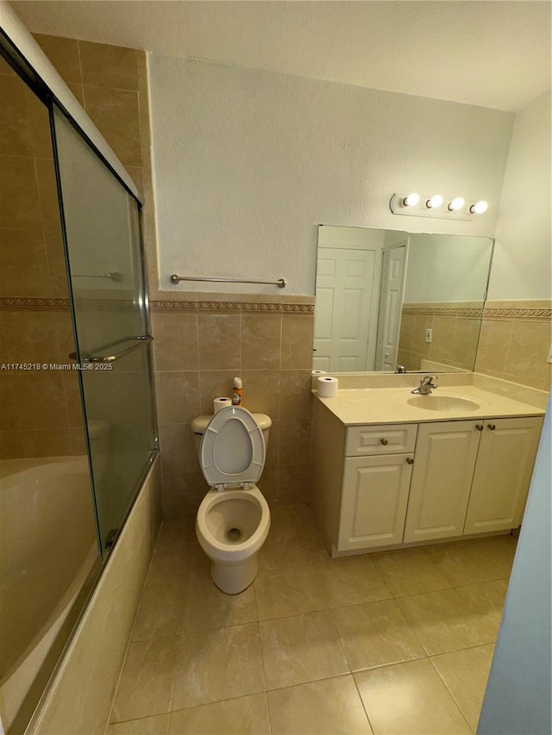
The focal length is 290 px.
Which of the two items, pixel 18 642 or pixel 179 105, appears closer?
pixel 18 642

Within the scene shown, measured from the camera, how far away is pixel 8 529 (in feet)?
3.87

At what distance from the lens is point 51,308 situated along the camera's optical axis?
4.87 feet

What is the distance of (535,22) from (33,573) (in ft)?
9.83

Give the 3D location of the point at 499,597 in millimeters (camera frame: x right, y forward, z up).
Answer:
(1085, 1412, -1116)

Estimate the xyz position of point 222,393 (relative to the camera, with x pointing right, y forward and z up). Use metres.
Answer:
(-0.33, 1.76, -0.16)

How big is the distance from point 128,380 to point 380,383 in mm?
1500

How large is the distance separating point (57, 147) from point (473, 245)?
2188mm

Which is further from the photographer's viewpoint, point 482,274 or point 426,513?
point 482,274

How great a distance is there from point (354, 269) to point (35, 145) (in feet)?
5.53

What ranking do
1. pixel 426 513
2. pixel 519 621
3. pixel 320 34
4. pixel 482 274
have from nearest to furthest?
1. pixel 519 621
2. pixel 320 34
3. pixel 426 513
4. pixel 482 274

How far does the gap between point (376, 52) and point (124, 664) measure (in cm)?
278

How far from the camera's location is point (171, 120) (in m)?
1.44

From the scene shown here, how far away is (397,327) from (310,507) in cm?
134

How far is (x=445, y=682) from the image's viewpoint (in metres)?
1.09

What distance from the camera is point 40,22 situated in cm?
122

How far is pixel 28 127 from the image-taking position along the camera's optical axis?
4.28ft

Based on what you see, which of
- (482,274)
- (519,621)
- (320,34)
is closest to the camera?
(519,621)

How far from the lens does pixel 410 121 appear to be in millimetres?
1627

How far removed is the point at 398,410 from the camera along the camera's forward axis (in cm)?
156

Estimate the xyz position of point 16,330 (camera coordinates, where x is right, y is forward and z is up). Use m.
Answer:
(-1.30, 1.46, 0.19)

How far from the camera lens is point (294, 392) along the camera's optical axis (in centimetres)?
184

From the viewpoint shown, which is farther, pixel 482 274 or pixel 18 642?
pixel 482 274
